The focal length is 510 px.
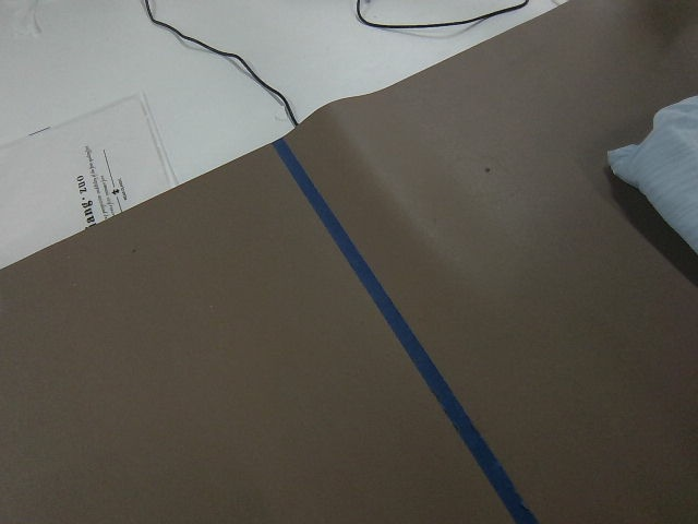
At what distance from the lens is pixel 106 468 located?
0.30 metres

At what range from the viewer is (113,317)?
345 millimetres

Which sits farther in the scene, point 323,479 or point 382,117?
point 382,117

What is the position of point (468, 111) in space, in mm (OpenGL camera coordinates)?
(95, 122, -403)

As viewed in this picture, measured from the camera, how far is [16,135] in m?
0.58

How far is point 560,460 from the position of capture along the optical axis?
27.5 cm

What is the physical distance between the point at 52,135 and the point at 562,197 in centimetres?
54.7

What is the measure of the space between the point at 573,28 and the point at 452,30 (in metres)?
0.20

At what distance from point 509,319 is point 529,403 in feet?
0.17

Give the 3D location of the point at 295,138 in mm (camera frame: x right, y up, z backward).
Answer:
(-44, 101, -406)

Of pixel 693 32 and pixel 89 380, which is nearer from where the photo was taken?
pixel 89 380

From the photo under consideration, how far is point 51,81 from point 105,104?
9.5 cm

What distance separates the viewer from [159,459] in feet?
0.97

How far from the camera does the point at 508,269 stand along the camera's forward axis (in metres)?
0.33

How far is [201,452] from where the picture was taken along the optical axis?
29.6 centimetres

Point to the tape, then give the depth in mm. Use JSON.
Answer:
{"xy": [402, 328], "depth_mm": 321}

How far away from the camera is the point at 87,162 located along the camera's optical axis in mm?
554

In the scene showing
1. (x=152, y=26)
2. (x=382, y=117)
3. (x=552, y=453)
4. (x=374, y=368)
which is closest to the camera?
(x=552, y=453)
